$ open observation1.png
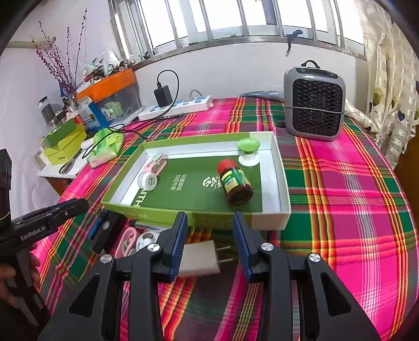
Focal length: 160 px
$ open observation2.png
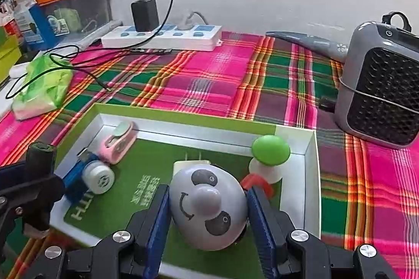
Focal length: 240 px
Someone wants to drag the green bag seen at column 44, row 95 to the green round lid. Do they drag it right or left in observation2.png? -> right
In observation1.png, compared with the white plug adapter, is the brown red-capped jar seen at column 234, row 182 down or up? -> up
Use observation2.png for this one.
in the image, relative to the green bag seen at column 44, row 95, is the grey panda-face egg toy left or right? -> right
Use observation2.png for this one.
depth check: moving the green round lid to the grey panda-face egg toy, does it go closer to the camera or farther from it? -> closer
